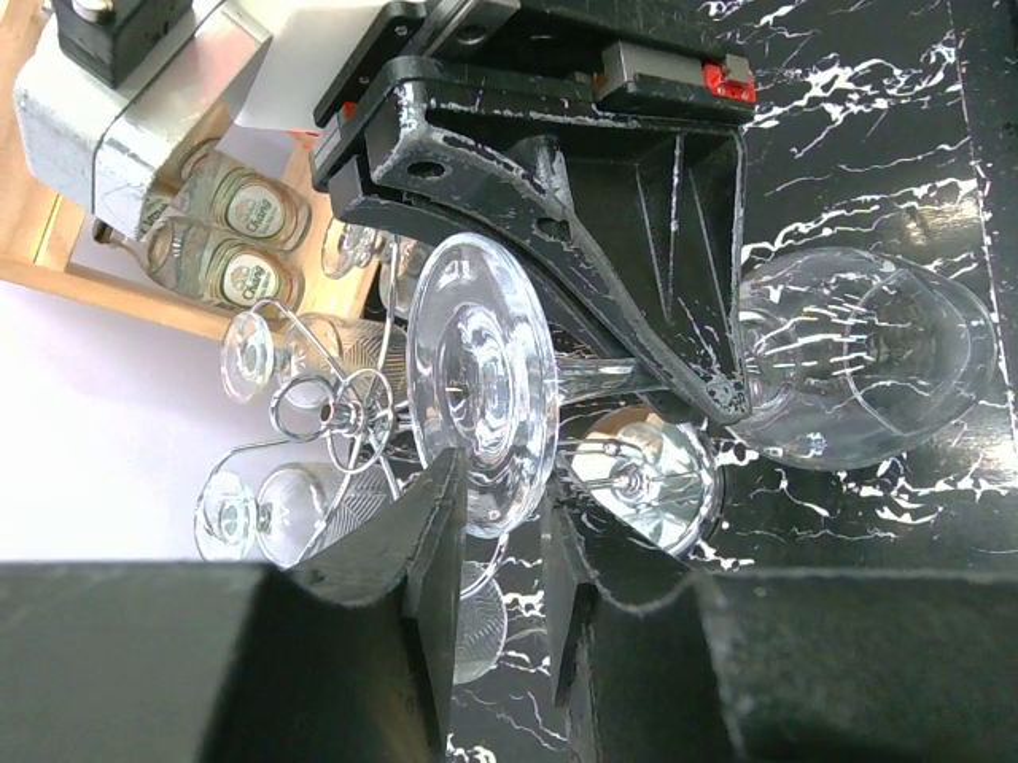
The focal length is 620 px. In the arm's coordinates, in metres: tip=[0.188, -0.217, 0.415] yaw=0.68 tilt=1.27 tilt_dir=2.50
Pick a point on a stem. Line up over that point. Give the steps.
Stem: pixel (584, 380)
Where the gripper would land: (503, 467)
Offset right in the image ≈ 0.010 m
Offset up in the image ≈ 0.025 m
Image right, in the arm's axes = (cos(yaw), sin(yaw)) = (cos(0.68), sin(0.68)) = (0.778, 0.629)
Image up, in the arm's axes = (-sin(yaw), cos(yaw)) = (-0.629, 0.778)
Move = offset right × image right + offset up × image up = 0.010 × (0.778, 0.629) + 0.025 × (-0.629, 0.778) = (-0.008, 0.026) m
Goal = tip + move = (0.188, -0.217) + (-0.008, 0.026) = (0.180, -0.191) m
Length of the move = √((-0.008)² + 0.026²) = 0.027 m
Lined up before moving (within 0.02 m)? 0.027 ≥ 0.02, so no
